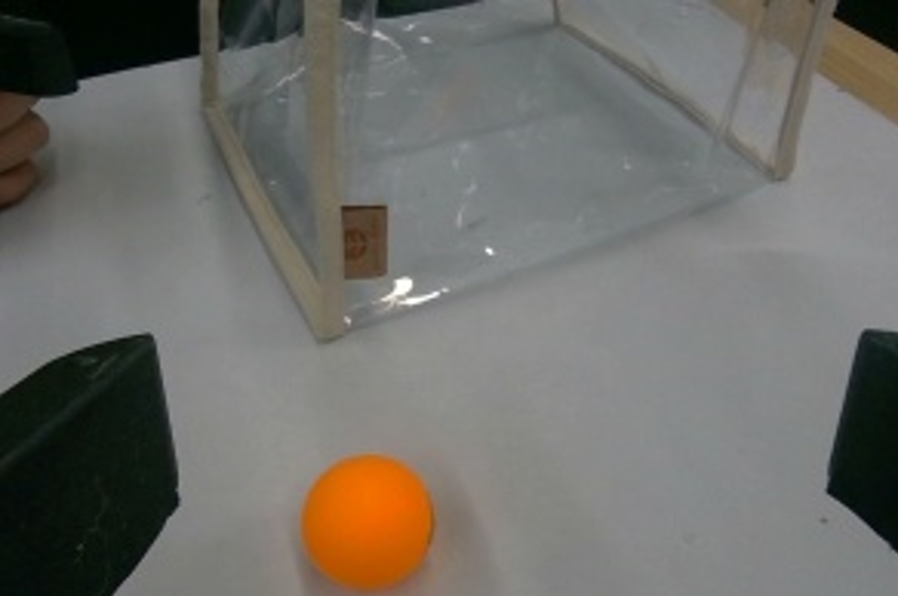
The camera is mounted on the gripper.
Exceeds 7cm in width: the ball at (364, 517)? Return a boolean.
False

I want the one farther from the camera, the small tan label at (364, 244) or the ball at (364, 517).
small tan label

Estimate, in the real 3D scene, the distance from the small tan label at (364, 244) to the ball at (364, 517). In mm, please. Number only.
112

